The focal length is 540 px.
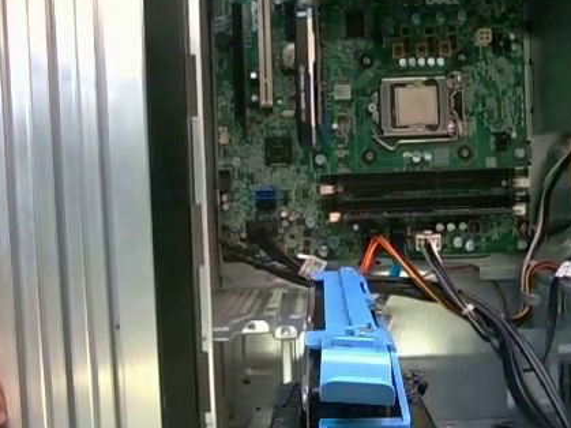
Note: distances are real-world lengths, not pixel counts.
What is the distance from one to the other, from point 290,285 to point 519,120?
0.22 meters

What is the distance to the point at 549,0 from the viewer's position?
37.6 cm

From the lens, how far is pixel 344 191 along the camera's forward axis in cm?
41.3

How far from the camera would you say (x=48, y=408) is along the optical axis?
0.46 meters

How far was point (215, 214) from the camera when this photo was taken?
419mm

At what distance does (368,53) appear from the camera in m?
0.41

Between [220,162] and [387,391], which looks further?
[220,162]

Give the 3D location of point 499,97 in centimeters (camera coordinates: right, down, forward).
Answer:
(16.8, -9.1, 41.0)

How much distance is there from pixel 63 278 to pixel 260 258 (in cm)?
18.5

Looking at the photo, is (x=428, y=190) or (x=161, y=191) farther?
(x=428, y=190)

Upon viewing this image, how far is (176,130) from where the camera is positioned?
0.890ft

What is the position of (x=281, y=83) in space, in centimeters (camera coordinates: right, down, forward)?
(-0.3, -10.1, 41.6)

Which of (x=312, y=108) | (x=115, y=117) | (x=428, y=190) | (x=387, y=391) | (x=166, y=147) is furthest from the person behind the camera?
(x=115, y=117)

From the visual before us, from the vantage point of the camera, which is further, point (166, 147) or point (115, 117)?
point (115, 117)

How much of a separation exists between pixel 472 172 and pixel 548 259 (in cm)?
9.5

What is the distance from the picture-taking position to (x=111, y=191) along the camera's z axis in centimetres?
45.0

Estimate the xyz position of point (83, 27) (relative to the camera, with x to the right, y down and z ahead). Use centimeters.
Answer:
(-16.5, -15.2, 44.3)

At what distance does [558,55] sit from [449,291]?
185 mm

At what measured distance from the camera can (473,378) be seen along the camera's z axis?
17.36 inches

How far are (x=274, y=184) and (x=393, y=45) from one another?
14.2 centimetres

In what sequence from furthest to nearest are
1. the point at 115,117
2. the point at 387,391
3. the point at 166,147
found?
1. the point at 115,117
2. the point at 166,147
3. the point at 387,391

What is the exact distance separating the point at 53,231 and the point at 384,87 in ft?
0.96

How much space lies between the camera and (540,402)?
1.112 feet
